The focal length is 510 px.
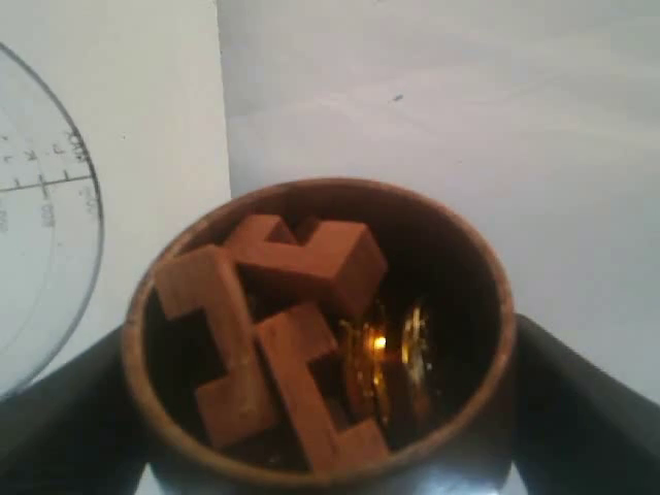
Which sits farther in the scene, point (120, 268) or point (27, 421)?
point (120, 268)

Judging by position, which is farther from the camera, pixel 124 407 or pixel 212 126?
pixel 212 126

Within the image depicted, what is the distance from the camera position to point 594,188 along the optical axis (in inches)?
17.21

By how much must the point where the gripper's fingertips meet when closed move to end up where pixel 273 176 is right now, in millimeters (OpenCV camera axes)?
(-60, -84, 412)

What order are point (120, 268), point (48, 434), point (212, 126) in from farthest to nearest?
point (212, 126), point (120, 268), point (48, 434)

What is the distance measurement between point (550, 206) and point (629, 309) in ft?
0.35

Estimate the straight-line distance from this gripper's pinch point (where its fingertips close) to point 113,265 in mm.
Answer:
264

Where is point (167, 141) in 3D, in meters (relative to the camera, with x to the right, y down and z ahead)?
(-0.127, -0.065, 0.400)

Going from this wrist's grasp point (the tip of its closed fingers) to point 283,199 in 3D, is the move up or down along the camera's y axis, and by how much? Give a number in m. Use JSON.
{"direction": "up", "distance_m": 0.039}

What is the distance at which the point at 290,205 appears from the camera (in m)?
0.12

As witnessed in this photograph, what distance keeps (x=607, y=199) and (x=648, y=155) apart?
0.155 ft

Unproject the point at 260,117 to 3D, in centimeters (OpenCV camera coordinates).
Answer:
(-7.3, -11.5, 54.1)

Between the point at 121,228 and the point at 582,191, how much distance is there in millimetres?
372

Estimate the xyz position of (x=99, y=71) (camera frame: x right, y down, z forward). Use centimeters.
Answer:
(-15.5, -10.3, 34.5)

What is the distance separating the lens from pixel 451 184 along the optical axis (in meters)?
0.47

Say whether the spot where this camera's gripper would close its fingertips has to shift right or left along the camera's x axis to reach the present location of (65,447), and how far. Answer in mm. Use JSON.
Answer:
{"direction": "left", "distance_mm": 39}

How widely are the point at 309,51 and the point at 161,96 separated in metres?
0.18

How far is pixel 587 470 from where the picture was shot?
80 mm

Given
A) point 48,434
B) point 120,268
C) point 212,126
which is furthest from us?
point 212,126

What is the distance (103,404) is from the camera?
0.09m

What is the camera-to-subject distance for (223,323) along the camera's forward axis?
91 mm

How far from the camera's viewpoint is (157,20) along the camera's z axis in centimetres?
41.3

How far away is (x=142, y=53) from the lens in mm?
388

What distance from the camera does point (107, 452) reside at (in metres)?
0.09

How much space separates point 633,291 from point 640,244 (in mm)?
39

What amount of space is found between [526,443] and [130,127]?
33.7 cm

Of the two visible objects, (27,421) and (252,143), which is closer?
(27,421)
